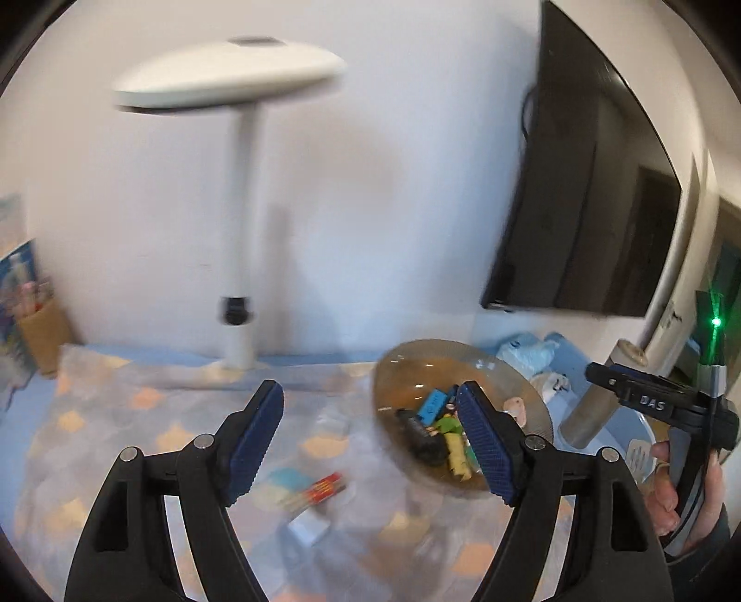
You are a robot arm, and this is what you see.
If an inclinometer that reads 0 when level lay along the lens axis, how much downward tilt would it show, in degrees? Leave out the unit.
27
